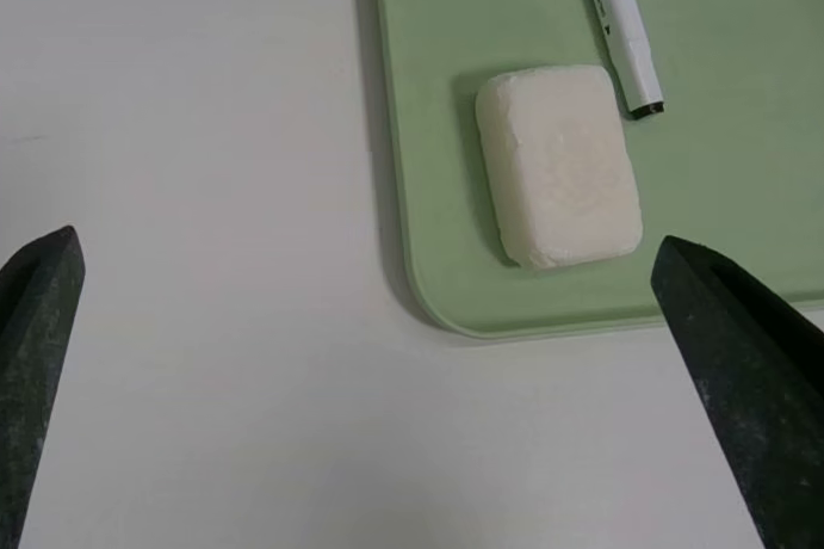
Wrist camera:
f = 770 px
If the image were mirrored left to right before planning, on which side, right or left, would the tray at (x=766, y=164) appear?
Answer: Left.
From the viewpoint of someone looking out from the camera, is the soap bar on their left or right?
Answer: Right.
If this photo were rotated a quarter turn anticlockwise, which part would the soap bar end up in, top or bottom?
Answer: Top.
